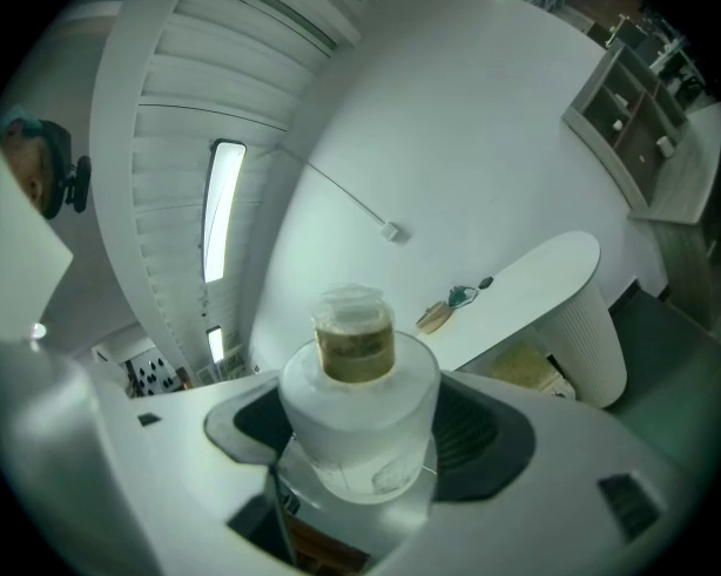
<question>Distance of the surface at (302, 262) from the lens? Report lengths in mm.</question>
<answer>Around 1503 millimetres.</answer>
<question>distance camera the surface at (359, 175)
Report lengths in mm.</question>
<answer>Around 997 millimetres.</answer>
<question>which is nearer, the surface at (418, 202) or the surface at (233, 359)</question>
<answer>The surface at (418, 202).</answer>
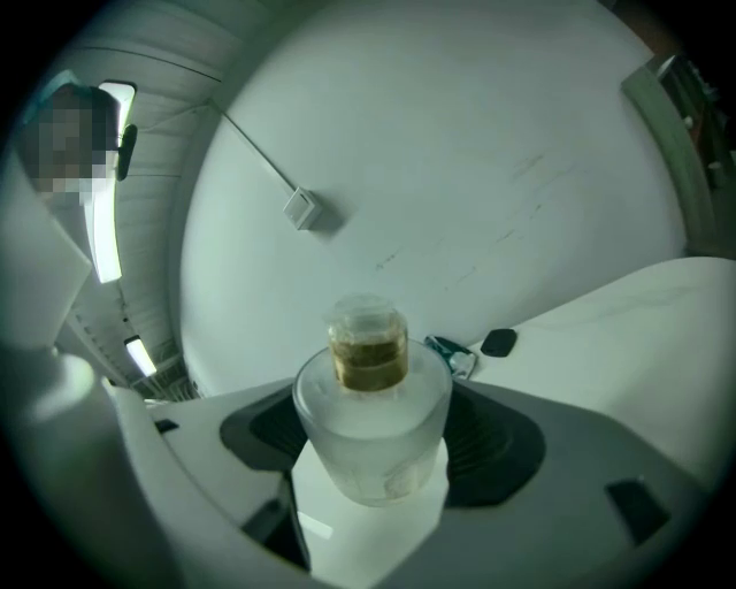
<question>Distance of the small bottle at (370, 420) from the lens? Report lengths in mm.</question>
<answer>Around 57 millimetres.</answer>
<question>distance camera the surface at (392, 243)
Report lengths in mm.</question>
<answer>Around 411 millimetres.</answer>
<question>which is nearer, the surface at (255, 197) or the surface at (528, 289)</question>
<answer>The surface at (528, 289).</answer>
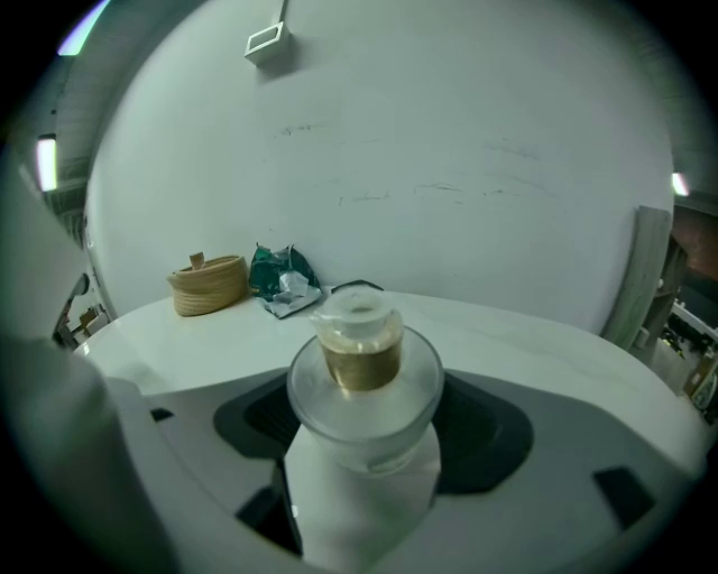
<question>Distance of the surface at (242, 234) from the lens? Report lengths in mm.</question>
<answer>Around 329 millimetres.</answer>
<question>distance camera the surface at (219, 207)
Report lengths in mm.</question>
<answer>Around 311 millimetres.</answer>
